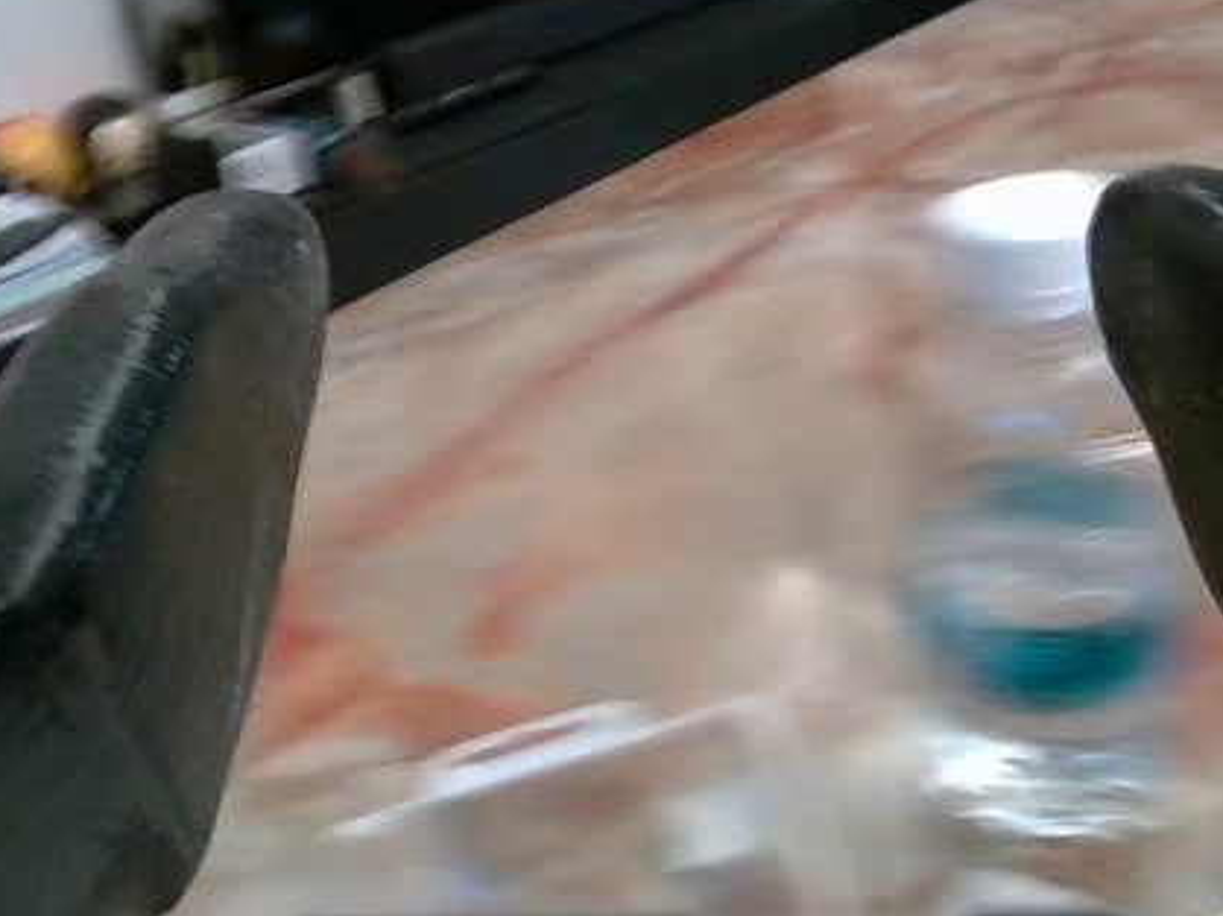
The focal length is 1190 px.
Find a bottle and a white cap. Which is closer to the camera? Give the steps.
Bottle: pixel (1043, 589), depth ~ 20.6 cm
White cap: pixel (1010, 232), depth ~ 18.3 cm
Compare the depths: 18.3 < 20.6
Answer: white cap
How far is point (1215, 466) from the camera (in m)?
0.084
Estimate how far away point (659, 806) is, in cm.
25.6
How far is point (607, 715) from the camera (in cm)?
28.6
